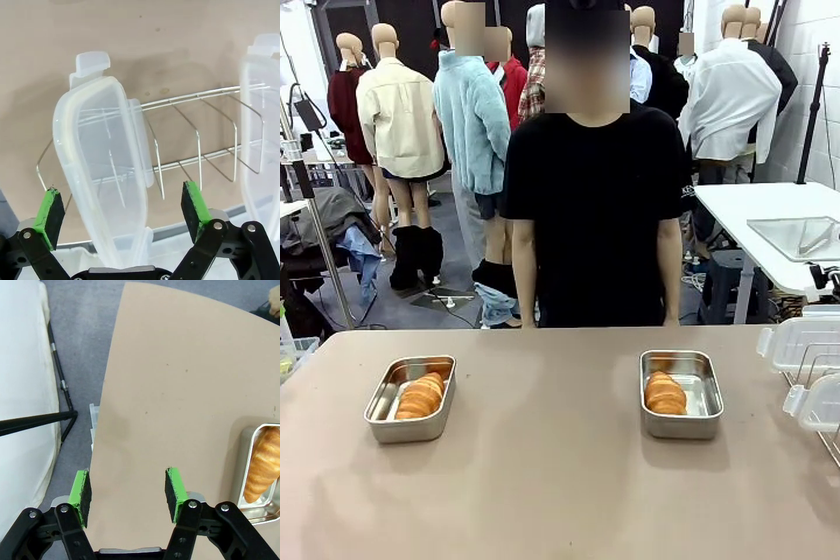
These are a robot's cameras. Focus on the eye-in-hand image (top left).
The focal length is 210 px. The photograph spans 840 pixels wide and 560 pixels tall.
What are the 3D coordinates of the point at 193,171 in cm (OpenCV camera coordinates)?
(8.0, 4.7, 30.8)

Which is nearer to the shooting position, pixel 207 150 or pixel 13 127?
pixel 13 127

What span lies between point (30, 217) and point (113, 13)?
1.107 feet

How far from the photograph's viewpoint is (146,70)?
0.826ft

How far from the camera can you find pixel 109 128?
268 millimetres

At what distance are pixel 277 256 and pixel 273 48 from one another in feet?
4.75

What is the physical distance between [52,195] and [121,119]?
16.0 cm

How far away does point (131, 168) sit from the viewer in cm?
29.3

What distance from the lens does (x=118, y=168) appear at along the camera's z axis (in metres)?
0.29

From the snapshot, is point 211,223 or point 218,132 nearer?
point 211,223

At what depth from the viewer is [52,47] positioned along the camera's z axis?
22.9 centimetres

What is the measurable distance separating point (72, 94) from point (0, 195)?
1570 millimetres

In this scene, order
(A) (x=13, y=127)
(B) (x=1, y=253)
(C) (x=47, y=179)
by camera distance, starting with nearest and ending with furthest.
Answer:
(B) (x=1, y=253) → (A) (x=13, y=127) → (C) (x=47, y=179)

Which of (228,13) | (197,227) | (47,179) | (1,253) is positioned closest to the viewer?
(1,253)

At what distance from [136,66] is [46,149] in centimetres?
16.2

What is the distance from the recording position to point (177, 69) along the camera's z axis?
0.26 m

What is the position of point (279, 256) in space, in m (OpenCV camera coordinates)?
(0.921, 0.743, 1.013)

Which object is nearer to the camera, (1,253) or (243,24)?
(1,253)

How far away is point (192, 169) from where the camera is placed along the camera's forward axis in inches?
12.08

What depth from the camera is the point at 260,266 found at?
2.60 inches

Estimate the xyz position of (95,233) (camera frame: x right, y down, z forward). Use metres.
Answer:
(-0.031, 0.067, 0.140)

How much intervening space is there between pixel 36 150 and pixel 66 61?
0.13 metres

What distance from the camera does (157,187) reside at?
31.2cm
